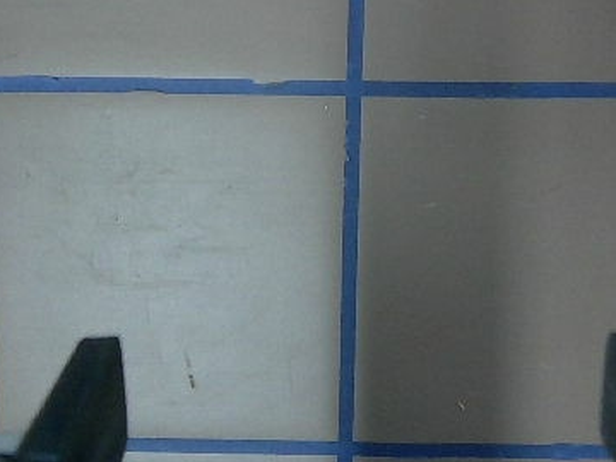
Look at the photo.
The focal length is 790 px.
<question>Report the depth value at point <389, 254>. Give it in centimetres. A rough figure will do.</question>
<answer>It's 51 cm away.</answer>
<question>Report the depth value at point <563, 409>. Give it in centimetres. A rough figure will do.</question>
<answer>That's 53 cm.</answer>
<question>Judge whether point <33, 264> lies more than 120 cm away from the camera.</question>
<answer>No</answer>
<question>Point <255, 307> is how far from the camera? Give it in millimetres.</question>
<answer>Somewhere near 517 mm.</answer>
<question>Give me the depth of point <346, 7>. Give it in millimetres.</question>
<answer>That's 490 mm.</answer>
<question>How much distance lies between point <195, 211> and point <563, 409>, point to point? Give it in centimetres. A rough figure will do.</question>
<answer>27 cm or so.</answer>
